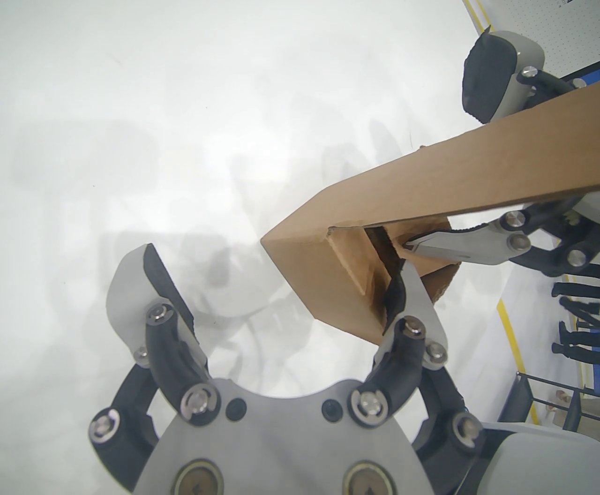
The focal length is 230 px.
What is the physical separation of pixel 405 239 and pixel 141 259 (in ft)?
0.441

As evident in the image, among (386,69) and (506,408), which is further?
(506,408)

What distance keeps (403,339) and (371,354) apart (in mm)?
154

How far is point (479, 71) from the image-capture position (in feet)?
0.437

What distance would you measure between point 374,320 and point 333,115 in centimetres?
17.6

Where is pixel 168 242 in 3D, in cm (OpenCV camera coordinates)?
(-7.1, -0.6, 13.4)

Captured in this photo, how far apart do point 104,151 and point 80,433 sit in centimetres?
15.6

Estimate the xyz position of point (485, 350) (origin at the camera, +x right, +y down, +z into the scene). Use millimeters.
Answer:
(1332, 661, 1419)

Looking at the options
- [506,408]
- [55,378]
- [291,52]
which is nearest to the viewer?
[55,378]

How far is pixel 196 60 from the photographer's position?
14.3 centimetres

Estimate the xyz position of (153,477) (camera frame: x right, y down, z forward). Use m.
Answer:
(-0.029, 0.049, 0.044)

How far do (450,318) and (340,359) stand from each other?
0.596 ft

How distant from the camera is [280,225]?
158 mm

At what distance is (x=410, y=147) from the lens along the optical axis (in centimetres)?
24.4

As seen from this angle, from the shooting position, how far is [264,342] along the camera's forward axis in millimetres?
161

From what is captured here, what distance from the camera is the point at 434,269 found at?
13.8 cm

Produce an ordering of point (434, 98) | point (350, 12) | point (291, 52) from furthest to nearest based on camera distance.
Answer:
point (434, 98)
point (350, 12)
point (291, 52)

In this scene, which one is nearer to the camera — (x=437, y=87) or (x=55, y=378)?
(x=55, y=378)

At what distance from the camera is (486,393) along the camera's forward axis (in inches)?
56.07

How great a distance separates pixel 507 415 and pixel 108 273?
2.590 metres

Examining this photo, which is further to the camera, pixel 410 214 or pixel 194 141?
pixel 194 141

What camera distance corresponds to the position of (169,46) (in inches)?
5.32

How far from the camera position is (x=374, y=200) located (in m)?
0.099
